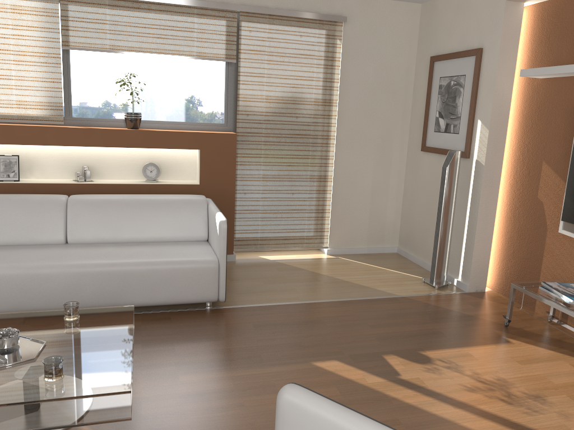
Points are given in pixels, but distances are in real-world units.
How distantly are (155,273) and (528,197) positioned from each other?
286cm

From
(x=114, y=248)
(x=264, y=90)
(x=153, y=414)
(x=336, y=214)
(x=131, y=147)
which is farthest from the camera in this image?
(x=336, y=214)

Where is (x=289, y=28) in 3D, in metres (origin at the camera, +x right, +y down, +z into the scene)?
(0.02, -1.70, 4.52)

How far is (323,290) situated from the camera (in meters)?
4.06

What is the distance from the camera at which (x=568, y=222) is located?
133 inches

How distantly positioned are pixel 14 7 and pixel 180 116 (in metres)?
1.55

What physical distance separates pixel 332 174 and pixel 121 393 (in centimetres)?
337

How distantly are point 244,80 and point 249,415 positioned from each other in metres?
3.07

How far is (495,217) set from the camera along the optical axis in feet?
13.5

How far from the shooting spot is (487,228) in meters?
4.11

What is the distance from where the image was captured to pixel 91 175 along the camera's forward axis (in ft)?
14.7

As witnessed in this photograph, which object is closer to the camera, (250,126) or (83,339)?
(83,339)

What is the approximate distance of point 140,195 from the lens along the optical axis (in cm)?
394

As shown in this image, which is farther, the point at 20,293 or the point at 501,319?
the point at 501,319

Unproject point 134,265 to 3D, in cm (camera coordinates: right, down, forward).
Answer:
(-101, 33, 331)

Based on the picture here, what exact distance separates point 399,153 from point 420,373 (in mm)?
2795

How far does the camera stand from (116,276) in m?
3.28

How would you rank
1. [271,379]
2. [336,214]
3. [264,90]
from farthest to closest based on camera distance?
[336,214]
[264,90]
[271,379]

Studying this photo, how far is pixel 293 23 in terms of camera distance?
178 inches

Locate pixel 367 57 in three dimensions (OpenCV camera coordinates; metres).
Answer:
(0.78, -1.52, 4.80)

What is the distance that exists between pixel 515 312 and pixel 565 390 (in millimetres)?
1127

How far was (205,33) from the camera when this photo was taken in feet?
14.2
